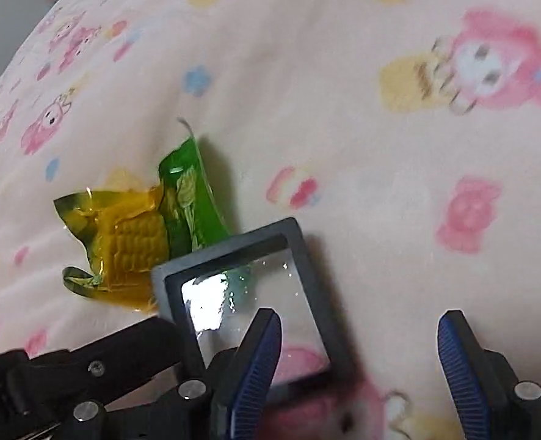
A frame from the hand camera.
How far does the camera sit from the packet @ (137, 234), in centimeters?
Looks like 19.9cm.
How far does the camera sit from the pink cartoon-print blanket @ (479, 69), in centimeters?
Looks like 15.8cm.
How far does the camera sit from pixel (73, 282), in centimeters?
Looks like 20.9cm.
